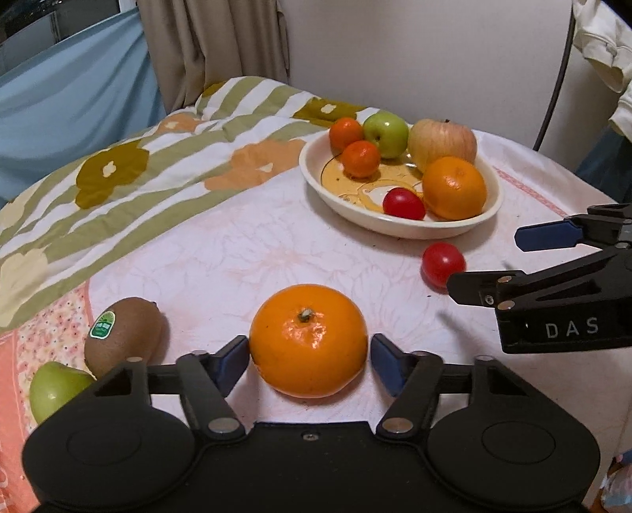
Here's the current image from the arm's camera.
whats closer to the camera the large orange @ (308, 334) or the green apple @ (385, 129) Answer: It's the large orange.
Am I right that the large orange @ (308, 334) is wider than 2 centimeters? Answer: yes
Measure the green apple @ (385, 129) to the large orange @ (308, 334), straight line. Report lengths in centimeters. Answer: approx 24.3 centimeters
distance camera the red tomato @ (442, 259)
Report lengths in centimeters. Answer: Close to 18.5 centimeters.
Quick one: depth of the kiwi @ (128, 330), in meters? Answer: Roughly 0.149 meters.
